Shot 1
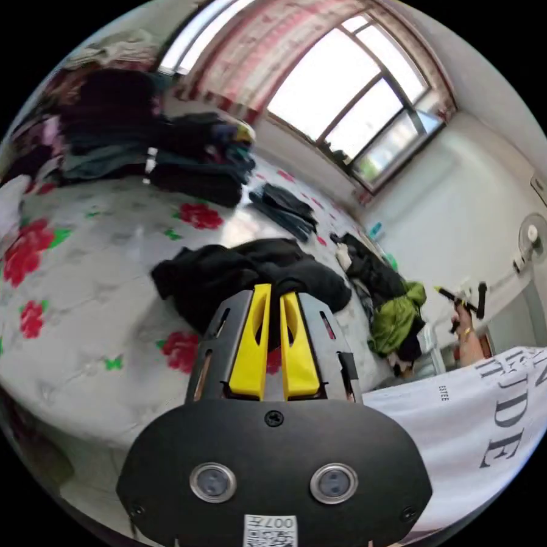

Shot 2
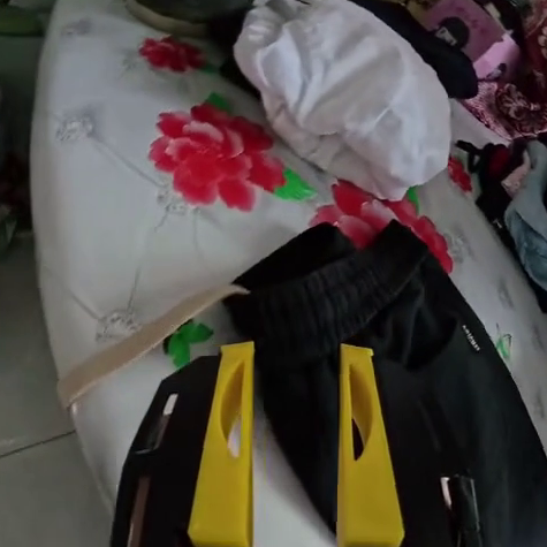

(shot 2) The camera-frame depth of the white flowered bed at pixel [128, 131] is 31.7 cm.
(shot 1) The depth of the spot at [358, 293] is 86.8 cm.
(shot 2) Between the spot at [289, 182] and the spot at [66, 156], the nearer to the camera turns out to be the spot at [66, 156].
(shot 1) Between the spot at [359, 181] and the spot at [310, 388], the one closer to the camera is the spot at [310, 388].
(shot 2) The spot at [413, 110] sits 34.2 cm from the camera.
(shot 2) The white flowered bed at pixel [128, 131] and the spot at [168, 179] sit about 8.0 cm from each other.
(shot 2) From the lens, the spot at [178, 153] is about 33.1 cm away.
